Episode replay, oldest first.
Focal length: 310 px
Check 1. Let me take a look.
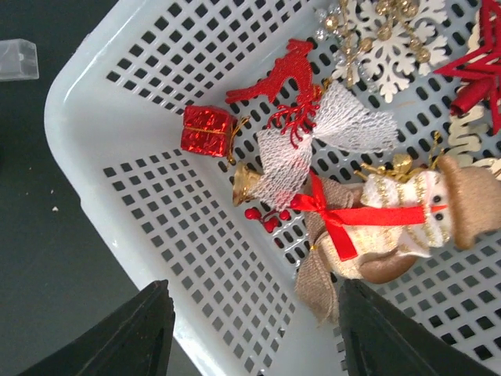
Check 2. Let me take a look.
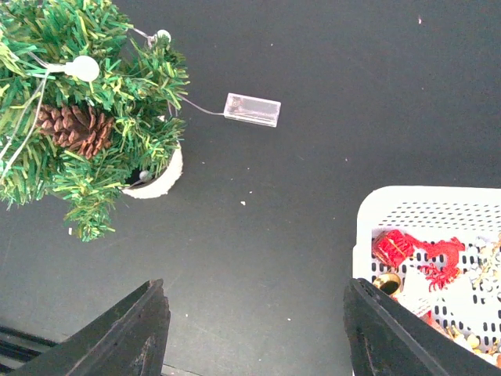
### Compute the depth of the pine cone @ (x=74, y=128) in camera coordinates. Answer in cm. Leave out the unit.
20.6

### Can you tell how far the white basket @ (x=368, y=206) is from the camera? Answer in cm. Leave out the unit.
30.6

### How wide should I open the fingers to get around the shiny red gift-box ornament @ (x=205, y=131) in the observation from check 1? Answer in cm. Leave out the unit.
3.9

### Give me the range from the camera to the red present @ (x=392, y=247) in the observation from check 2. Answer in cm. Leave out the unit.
35.9

